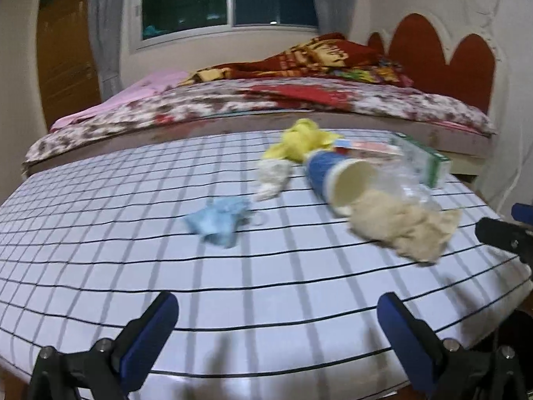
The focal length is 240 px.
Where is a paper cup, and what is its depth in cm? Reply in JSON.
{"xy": [341, 183], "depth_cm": 24.0}
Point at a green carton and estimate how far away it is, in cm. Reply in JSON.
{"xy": [426, 158], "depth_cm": 31.1}
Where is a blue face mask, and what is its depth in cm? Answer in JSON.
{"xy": [217, 219], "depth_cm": 23.1}
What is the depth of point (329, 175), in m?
0.246
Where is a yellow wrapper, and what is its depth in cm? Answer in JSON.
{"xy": [302, 140], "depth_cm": 36.6}
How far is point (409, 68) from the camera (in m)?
1.116
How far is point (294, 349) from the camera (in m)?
0.151
